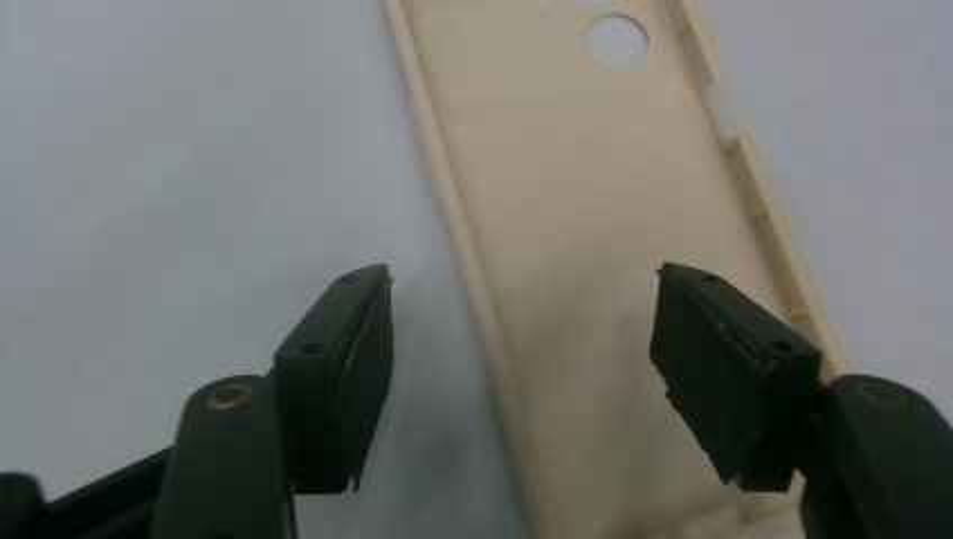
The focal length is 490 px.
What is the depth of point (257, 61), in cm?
12.6
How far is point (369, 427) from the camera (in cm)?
7.9
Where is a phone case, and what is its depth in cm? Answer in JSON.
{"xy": [601, 178], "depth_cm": 12.8}
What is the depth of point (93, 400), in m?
0.106
